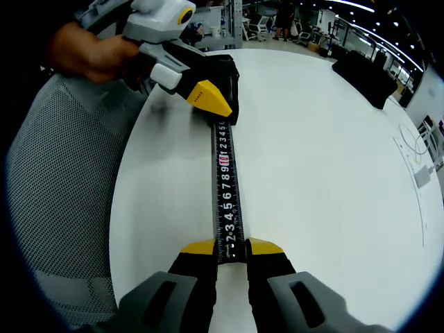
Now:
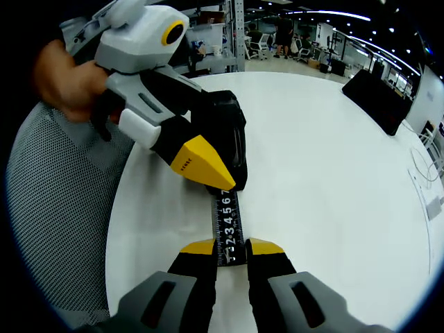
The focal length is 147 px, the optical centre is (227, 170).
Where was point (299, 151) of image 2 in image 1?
[283, 104]
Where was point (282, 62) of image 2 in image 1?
[281, 44]
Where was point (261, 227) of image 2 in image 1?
[252, 149]
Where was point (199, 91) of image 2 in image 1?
[203, 56]
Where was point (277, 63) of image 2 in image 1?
[275, 45]
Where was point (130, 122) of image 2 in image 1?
[161, 71]
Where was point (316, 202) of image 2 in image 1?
[297, 136]
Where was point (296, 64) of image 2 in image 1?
[295, 47]
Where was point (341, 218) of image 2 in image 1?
[321, 152]
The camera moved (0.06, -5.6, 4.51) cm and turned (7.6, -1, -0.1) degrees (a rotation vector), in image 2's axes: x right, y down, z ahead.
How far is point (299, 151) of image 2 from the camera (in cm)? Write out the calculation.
Match in image 1: (283, 104)
Lens distortion: too large to triangulate
Depth ≈ 18.3 cm
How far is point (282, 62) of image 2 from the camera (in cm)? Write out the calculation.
Match in image 1: (281, 44)
Lens distortion: too large to triangulate
Depth ≈ 312.1 cm
